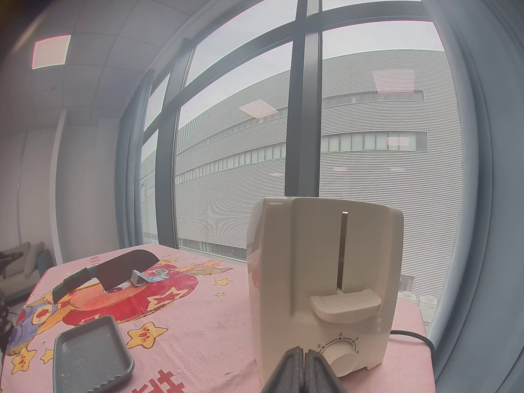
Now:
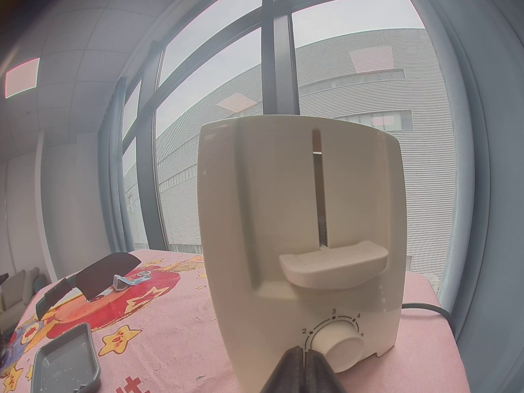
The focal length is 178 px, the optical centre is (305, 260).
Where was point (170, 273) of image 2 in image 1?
[187, 275]
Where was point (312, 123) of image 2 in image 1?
[343, 206]
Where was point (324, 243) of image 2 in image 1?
[339, 287]
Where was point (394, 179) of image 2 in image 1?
[396, 245]
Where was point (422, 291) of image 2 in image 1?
[413, 317]
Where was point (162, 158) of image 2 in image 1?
[180, 153]
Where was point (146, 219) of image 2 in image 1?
[158, 211]
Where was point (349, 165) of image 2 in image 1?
[365, 237]
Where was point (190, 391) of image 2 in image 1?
[220, 385]
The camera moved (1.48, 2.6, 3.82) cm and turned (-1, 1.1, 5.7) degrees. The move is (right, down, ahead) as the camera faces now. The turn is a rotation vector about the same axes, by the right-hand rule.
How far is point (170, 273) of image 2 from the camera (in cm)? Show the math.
In image 1: (187, 275)
Lens distortion: too large to triangulate
Estimated depth ≈ 35.5 cm
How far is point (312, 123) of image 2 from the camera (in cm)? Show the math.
In image 1: (343, 206)
Lens distortion: too large to triangulate
Estimated depth ≈ 7.2 cm
